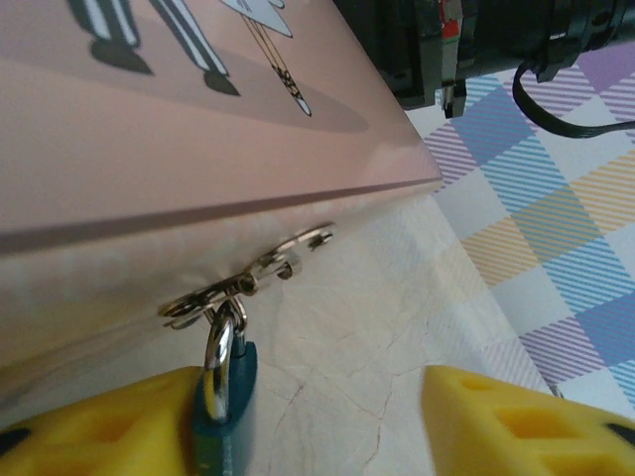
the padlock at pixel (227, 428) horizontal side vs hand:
left
